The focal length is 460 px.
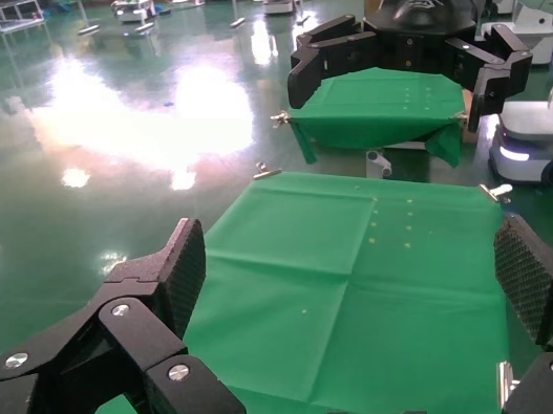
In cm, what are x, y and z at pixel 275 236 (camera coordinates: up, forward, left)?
(-5.8, 90.0, -0.1)

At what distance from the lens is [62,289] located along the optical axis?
1.78 metres

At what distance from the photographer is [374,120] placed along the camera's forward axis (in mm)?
1318

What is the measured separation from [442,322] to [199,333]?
1.220 ft

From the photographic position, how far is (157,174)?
245.9 centimetres

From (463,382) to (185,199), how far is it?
5.928 feet

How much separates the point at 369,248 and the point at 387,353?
0.24m

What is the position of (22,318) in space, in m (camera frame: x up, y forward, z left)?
(-0.387, 1.666, 0.875)

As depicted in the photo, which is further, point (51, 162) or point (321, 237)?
point (51, 162)

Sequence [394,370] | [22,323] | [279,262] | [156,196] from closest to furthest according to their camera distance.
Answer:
[394,370] → [279,262] → [22,323] → [156,196]

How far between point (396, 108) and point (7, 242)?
171.7 centimetres

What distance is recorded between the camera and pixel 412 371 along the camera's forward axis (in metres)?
0.61

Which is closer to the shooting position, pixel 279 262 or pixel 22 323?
pixel 279 262

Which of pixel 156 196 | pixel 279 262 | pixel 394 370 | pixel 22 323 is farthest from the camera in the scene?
pixel 156 196

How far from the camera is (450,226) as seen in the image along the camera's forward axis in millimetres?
879

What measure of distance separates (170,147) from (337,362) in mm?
2262

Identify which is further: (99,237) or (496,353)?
(99,237)

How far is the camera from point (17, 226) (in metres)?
2.15

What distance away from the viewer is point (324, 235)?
888mm

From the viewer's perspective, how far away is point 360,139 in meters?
1.36

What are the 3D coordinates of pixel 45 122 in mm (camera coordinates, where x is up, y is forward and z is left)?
(564, 3174, 1518)

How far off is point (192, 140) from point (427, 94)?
64.97 inches

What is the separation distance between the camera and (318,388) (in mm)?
611
